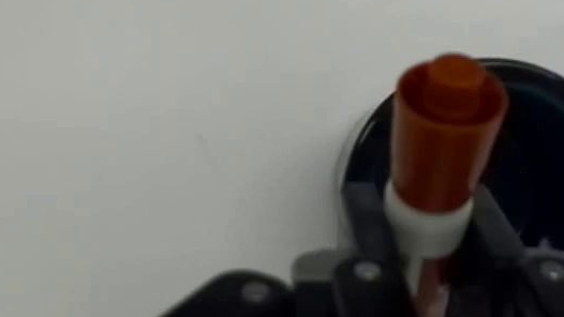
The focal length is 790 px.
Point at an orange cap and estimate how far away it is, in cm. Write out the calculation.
Position in the image: (450, 95)
Edges: (394, 114), (489, 150)
Size in pixels = sqrt((489 - 394)^2 + (150 - 114)^2) = 102 px
Actual size: about 1.7 cm
Distance = focal length * actual size / size in pixels = 790 * 1.7 / 102 = 13.2 cm
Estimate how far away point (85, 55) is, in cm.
36.1
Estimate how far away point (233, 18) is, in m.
0.360
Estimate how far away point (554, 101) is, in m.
0.274
